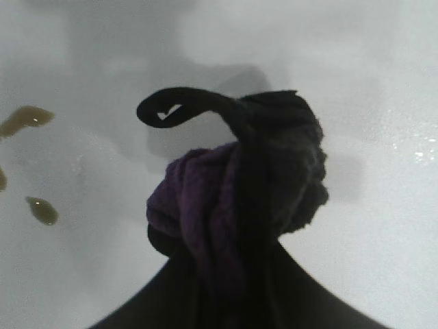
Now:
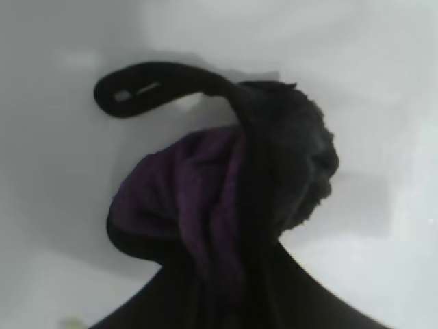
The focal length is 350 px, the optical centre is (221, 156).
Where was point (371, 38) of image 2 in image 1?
out of view
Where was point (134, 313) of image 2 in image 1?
on the gripper
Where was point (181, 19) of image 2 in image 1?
out of view
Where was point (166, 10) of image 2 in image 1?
out of view
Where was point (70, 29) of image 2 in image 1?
out of view
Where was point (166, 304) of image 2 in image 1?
on the gripper
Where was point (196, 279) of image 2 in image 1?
on the gripper
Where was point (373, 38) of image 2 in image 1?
out of view
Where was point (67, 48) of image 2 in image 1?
out of view
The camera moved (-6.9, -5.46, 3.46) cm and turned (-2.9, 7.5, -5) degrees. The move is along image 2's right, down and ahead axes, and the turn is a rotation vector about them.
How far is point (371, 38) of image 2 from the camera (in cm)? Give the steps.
Match in image 1: out of view, so can't triangulate
Estimated depth ≈ 12.0 cm
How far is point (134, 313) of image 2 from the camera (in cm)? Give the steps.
Match in image 1: it moves with the camera, so can't triangulate
Estimated depth ≈ 6.8 cm
